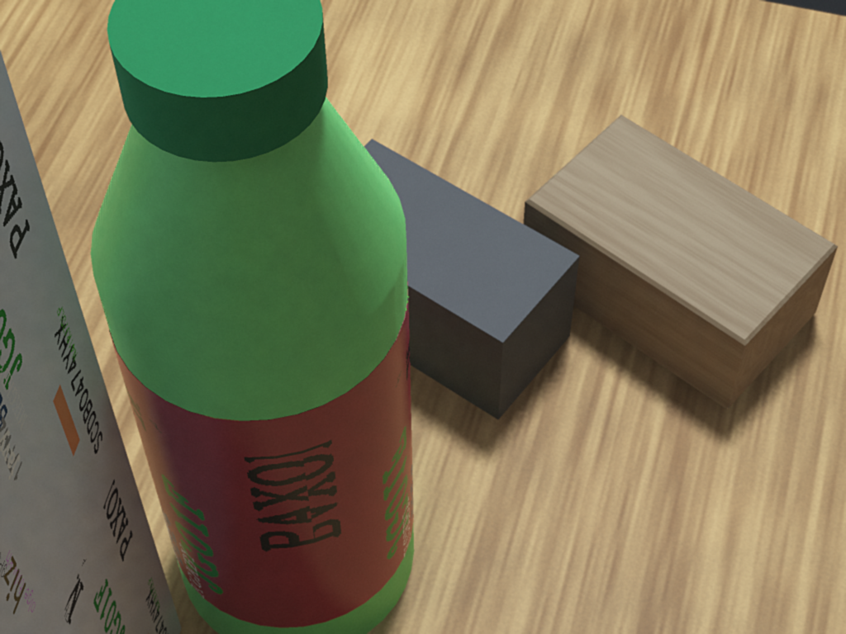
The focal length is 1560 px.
* **the block at (682, 258) distance from lens:** 35.7 centimeters
* **lens-to-bottle at (259, 317) distance:** 23.7 centimeters
* **true distance pixel (398, 253) to the block at (682, 258):** 12.3 centimeters
* **lens-to-pixel (257, 95) distance:** 21.0 centimeters
* **pixel (136, 191) camera depth:** 23.3 centimeters
* **pixel (758, 206)–the bottle at (259, 317) distance:** 16.8 centimeters
